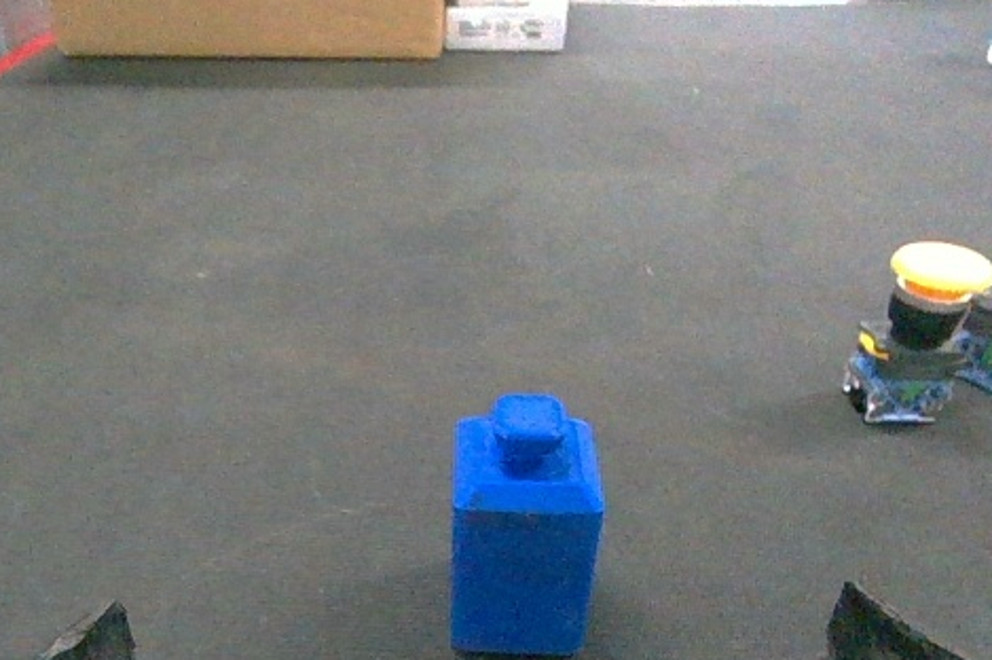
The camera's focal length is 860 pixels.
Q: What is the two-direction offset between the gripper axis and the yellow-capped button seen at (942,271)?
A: Move 21.8 cm right and 4.7 cm down.
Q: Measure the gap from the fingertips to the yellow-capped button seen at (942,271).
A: It's 34.9 cm.
